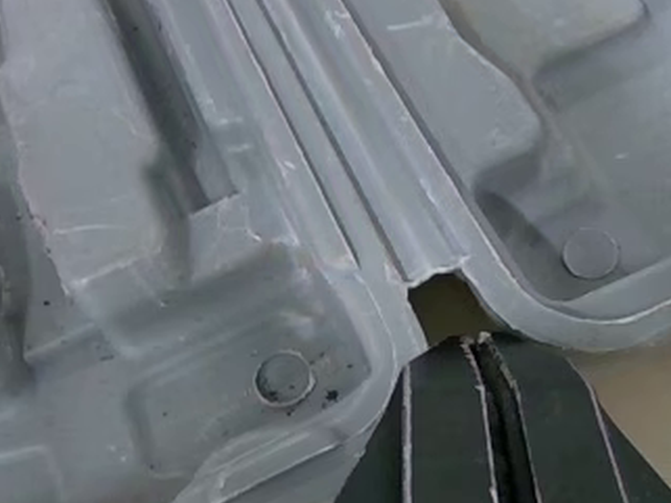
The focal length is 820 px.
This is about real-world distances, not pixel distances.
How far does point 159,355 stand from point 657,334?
67 millimetres

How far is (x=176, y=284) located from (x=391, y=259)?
0.03m

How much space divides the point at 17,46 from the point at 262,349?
6.1 cm

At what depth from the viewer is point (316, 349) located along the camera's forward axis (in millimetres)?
114

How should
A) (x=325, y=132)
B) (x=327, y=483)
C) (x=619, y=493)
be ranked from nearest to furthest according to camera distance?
(x=619, y=493) < (x=327, y=483) < (x=325, y=132)

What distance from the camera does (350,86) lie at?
113mm

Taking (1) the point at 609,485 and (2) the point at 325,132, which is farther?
(2) the point at 325,132

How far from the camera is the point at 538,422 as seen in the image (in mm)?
76

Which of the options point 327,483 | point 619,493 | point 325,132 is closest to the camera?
point 619,493

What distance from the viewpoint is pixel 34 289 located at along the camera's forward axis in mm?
121

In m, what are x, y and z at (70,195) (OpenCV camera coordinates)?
(-0.036, -0.007, 0.116)

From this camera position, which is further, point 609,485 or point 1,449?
point 1,449

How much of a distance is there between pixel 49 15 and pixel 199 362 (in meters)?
0.06

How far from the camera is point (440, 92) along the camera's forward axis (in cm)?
11.2

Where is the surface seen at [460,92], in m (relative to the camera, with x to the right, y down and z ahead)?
(0.017, -0.021, 0.112)

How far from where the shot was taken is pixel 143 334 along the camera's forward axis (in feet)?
0.38

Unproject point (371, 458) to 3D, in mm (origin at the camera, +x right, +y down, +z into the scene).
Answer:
(3, 20, 76)

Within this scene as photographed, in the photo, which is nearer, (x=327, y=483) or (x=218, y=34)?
(x=327, y=483)

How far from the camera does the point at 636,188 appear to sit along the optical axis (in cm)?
11.8

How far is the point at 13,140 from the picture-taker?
0.442ft

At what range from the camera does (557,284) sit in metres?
0.11

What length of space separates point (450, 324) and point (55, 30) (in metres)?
0.08
